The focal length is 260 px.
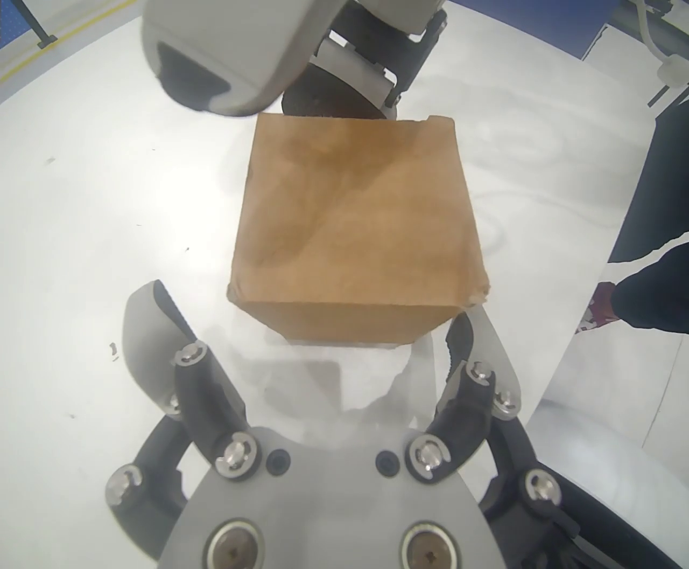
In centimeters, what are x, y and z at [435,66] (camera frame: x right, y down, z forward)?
(10.2, -21.9, 24.7)

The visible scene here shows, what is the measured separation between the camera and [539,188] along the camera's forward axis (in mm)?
192

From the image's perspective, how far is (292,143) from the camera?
101mm

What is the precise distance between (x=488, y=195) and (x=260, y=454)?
0.705 ft

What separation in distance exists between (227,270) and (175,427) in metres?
0.11

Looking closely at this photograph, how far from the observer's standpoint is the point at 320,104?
0.13 metres

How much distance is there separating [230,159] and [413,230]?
0.607ft

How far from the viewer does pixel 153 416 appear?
0.14m

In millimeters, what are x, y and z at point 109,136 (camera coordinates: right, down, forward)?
(-209, -137, 223)

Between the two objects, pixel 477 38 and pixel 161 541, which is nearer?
pixel 161 541

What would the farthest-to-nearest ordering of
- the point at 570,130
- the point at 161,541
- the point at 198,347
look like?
the point at 570,130
the point at 198,347
the point at 161,541

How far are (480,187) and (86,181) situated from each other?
32.2 cm

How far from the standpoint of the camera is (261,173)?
9.6 cm

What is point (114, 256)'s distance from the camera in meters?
0.18

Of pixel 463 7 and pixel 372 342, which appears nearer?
pixel 372 342

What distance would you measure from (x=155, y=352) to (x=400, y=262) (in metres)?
0.08

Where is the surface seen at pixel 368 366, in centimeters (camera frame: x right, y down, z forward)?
(2.0, 4.7, 14.9)

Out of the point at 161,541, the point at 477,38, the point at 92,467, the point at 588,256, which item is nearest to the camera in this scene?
the point at 161,541

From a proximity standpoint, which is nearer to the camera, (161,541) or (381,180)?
(161,541)

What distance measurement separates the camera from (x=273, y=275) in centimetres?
8.3

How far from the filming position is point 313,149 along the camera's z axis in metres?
0.10

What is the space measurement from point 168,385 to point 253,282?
0.04m

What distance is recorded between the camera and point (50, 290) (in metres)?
0.17
